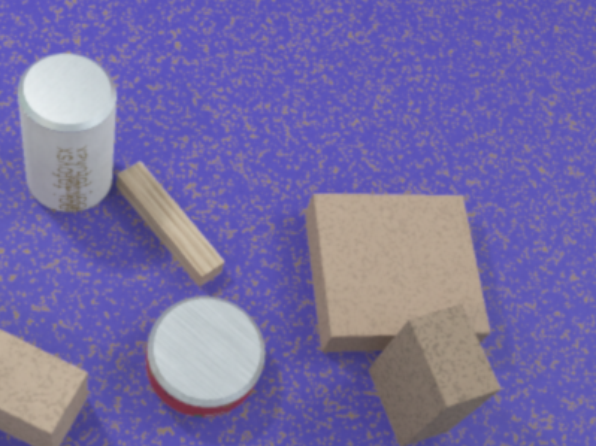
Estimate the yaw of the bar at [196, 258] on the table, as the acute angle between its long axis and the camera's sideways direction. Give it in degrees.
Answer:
50
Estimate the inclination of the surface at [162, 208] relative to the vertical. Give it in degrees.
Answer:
90
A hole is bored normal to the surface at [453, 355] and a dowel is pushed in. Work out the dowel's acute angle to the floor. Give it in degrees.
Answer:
90
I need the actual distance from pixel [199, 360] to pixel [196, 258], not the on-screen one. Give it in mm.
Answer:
89
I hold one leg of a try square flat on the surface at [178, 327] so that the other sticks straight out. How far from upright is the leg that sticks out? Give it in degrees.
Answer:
0
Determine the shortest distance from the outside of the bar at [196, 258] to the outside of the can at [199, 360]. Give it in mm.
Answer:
21
